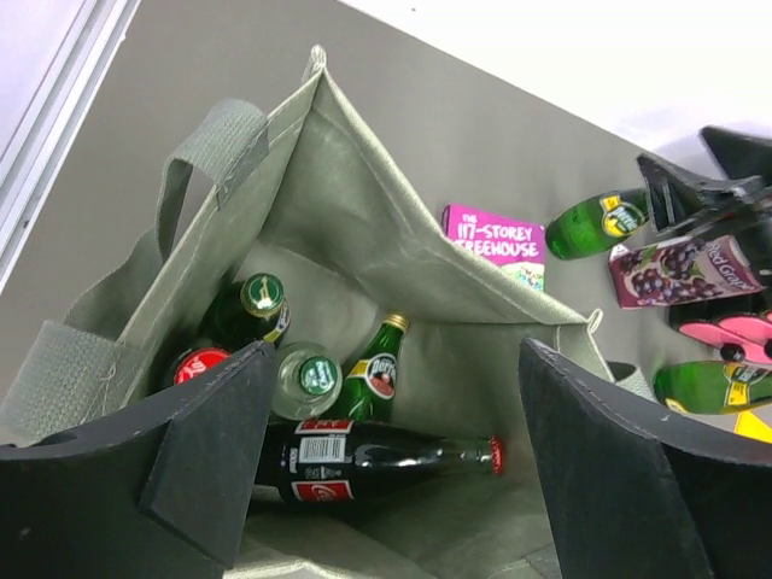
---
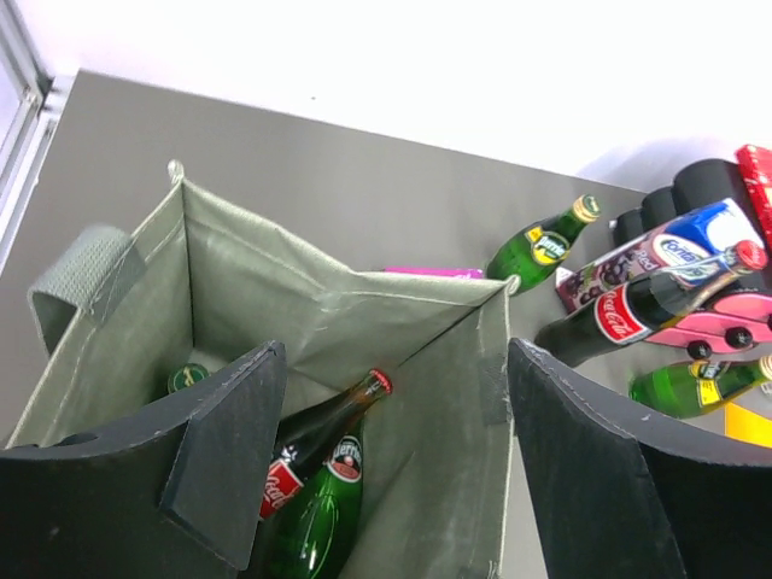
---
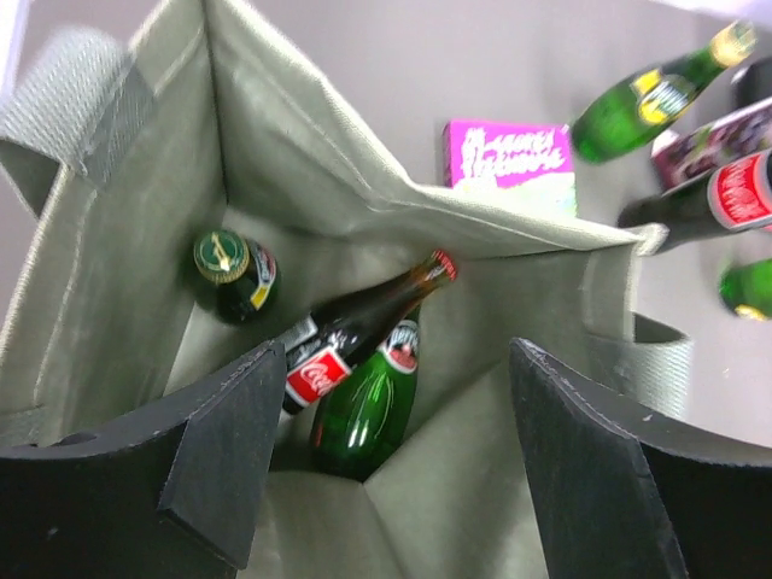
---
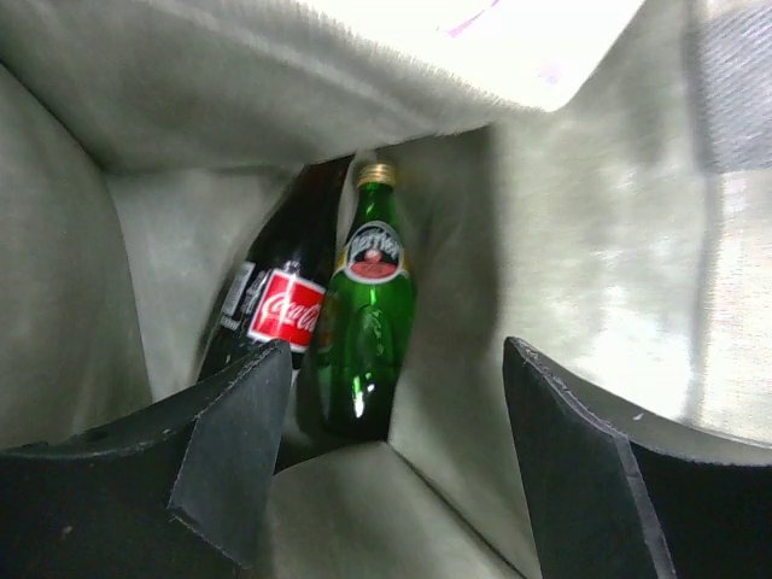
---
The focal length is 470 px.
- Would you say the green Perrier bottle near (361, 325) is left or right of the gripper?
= left
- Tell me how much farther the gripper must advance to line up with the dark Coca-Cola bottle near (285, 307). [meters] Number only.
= 0.104
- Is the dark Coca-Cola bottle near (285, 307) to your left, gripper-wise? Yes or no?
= yes
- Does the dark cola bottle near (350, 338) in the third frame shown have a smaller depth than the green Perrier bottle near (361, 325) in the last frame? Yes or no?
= no
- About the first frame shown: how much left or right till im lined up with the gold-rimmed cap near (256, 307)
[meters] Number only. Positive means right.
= -0.090
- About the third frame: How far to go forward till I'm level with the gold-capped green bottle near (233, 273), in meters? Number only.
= 0.090
